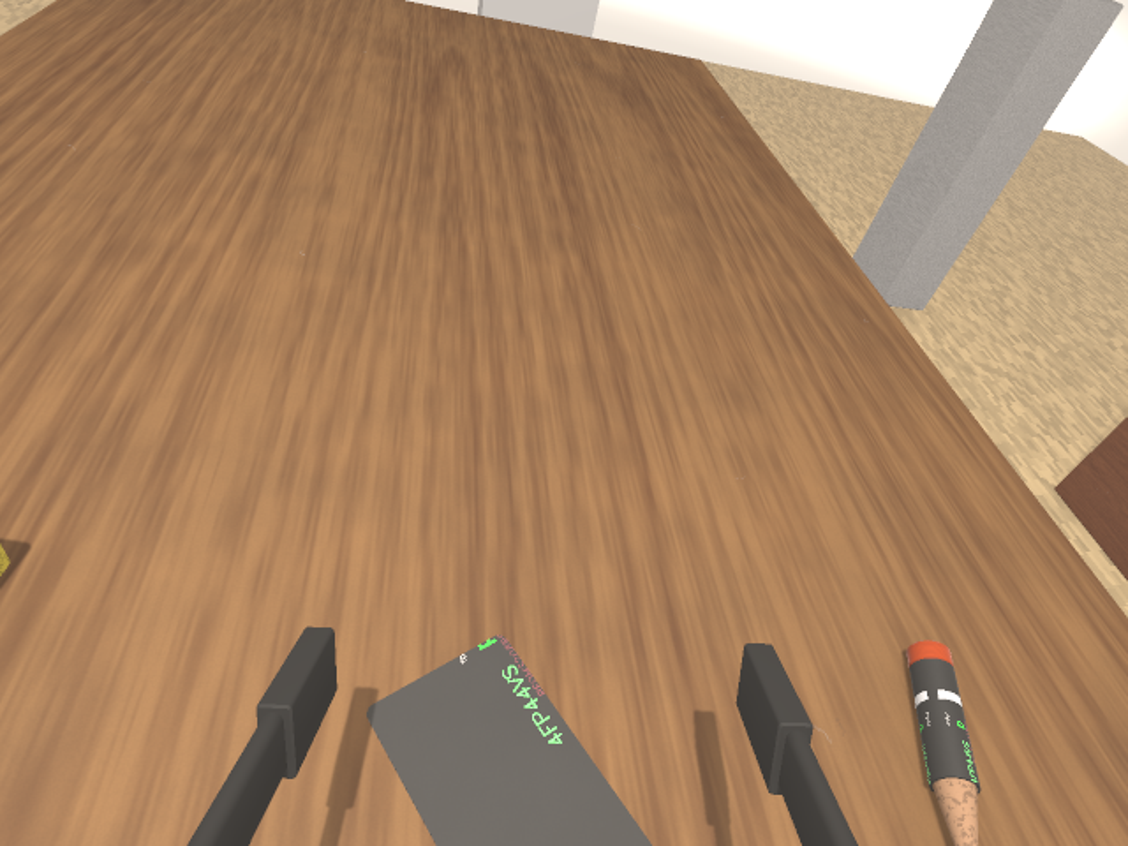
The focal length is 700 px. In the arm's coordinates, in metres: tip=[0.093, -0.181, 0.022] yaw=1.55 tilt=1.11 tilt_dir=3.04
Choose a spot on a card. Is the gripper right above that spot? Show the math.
Card: pixel (496, 758)
Going straight down, the gripper lands at: (502, 765)
Error right in the image ~ -0.002 m
Error up in the image ~ 0.002 m
Image right, in the arm's axes = (cos(yaw), sin(yaw)) = (cos(1.55), sin(1.55)) = (0.021, 1.000)
Image up, in the arm's axes = (-sin(yaw), cos(yaw)) = (-1.000, 0.021)
Move = error right * image right + error up * image up = -0.002 * (0.021, 1.000) + 0.002 * (-1.000, 0.021) = (-0.002, -0.002) m
Target = tip + move = (0.093, -0.181) + (-0.002, -0.002) = (0.091, -0.183) m
Distance to move = sqrt((-0.002)**2 + (-0.002)**2) = 0.003 m
Lined up (within 0.02 m)? 0.003 < 0.02, so yes
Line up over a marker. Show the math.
Marker: pixel (945, 739)
Going straight down, the gripper lands at: (502, 765)
Error right in the image ~ 0.154 m
Error up in the image ~ 0.018 m
Image right, in the arm's axes = (cos(yaw), sin(yaw)) = (cos(1.55), sin(1.55)) = (0.021, 1.000)
Image up, in the arm's axes = (-sin(yaw), cos(yaw)) = (-1.000, 0.021)
Move = error right * image right + error up * image up = 0.154 * (0.021, 1.000) + 0.018 * (-1.000, 0.021) = (-0.015, 0.154) m
Target = tip + move = (0.093, -0.181) + (-0.015, 0.154) = (0.078, -0.027) m
Distance to move = sqrt((-0.015)**2 + 0.154**2) = 0.155 m
Lined up to begin with (within 0.02 m)? 0.155 >= 0.02, so no
